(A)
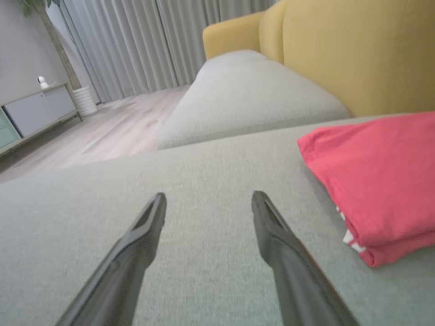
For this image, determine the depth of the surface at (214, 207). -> 25.4 centimetres
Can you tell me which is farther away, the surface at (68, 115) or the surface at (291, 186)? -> the surface at (68, 115)
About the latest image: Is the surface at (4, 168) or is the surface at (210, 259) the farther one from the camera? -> the surface at (4, 168)
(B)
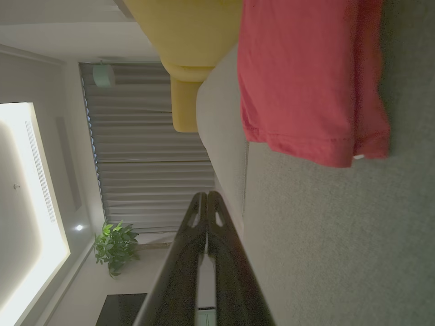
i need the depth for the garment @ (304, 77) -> 14.6 centimetres
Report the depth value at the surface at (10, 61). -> 221.4 centimetres
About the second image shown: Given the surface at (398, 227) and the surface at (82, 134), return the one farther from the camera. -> the surface at (82, 134)
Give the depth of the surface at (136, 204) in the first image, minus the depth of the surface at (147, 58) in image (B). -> -283.7 centimetres
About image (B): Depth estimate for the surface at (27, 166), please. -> 264.2 centimetres
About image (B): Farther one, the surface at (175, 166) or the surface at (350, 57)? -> the surface at (175, 166)
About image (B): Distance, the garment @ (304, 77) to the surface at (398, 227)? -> 10.3 centimetres
